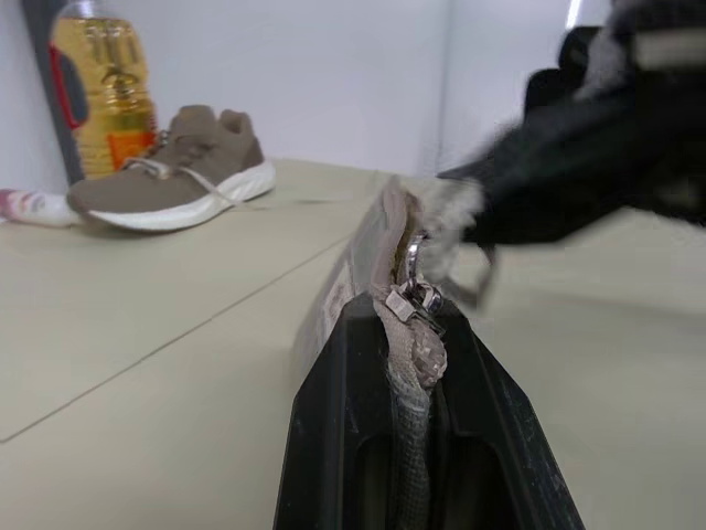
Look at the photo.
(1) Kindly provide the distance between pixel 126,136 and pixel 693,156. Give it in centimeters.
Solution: The segment joining pixel 126,136 and pixel 693,156 has a length of 56.2 centimetres.
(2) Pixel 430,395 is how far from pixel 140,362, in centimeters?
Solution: From pixel 140,362 to pixel 430,395 it is 24.8 centimetres.
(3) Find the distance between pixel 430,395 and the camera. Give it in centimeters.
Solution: The distance from the camera to pixel 430,395 is 6.3 centimetres.
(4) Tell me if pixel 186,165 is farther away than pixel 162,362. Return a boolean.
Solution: true
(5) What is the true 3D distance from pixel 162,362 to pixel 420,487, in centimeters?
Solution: Measured point to point, pixel 162,362 and pixel 420,487 are 23.9 centimetres apart.
